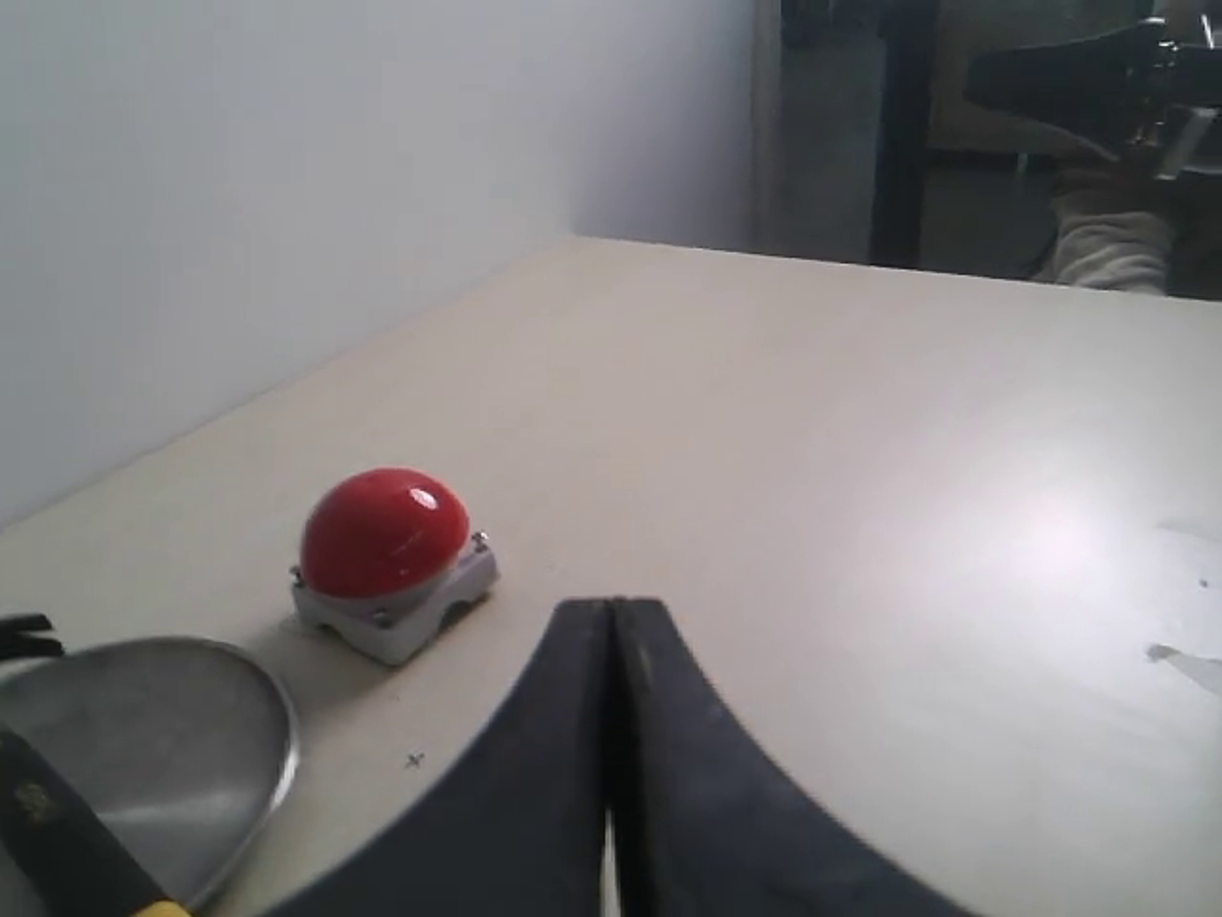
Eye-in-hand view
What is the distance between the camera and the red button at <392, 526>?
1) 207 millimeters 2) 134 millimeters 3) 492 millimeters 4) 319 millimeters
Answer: 3)
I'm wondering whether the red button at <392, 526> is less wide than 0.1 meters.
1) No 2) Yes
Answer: 2)
